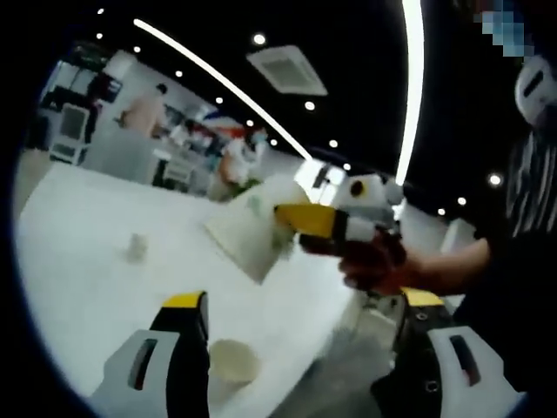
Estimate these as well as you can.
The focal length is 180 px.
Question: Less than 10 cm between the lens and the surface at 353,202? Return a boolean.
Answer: false

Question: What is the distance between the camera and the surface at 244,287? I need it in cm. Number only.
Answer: 53.1

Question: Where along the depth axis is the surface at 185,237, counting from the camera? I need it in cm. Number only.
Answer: 61.6

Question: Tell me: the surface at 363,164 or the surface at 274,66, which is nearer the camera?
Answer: surface at 274,66

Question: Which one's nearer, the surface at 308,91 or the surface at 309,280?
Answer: surface at 309,280

